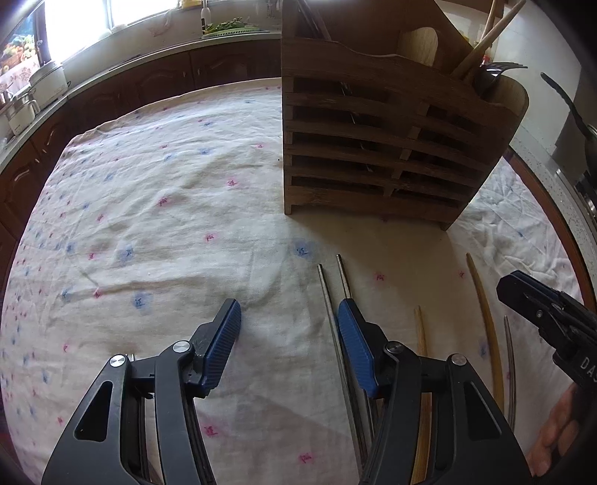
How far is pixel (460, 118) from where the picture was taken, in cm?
I'd estimate 8 cm.
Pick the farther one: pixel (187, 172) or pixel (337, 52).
Pixel (187, 172), it's more distant.
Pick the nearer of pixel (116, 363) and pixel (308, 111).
It looks like pixel (116, 363) is nearer.
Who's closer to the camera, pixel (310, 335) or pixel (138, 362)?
Looks like pixel (138, 362).
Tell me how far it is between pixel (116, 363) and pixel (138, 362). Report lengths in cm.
Straight line: 1 cm.
